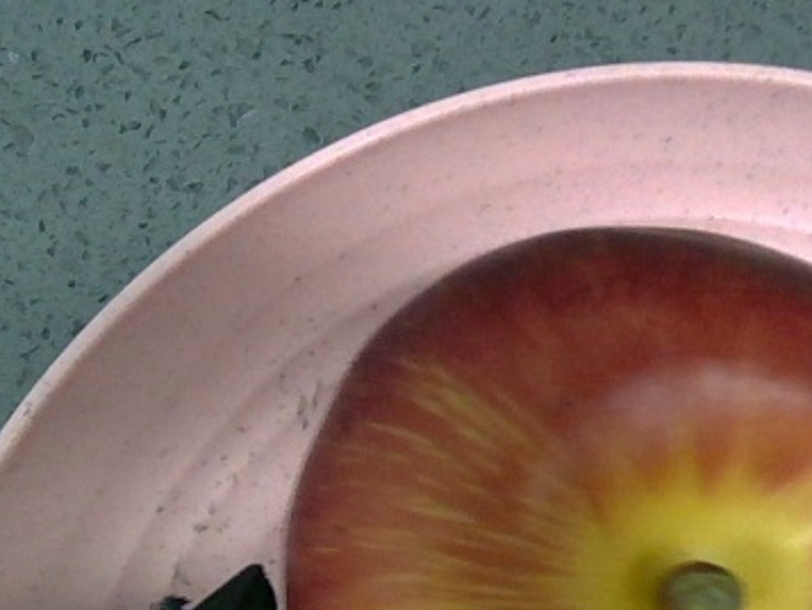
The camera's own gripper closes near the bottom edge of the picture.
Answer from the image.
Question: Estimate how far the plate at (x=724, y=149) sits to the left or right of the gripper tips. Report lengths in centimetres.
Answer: right 1.8

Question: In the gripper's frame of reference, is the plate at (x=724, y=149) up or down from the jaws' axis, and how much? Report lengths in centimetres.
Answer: up 3.5

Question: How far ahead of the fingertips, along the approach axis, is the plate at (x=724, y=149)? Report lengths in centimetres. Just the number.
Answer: 6.5

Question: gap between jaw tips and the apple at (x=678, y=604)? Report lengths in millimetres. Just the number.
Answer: 33

